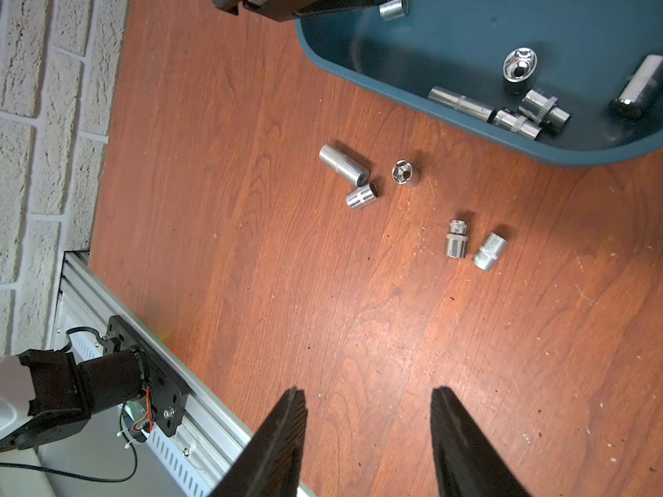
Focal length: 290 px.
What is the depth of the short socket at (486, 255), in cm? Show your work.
Actual size ~ 2.4 cm
Edge pixels: (479, 267), (499, 236)
Apparent size = sqrt((499 - 479)**2 + (267 - 236)**2) = 37 px
Depth = focal length * actual size / apparent size = 290 * 2.4 / 37 = 18.8 cm
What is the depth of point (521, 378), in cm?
20.0
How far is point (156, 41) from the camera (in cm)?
41.1
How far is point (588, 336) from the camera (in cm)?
18.3
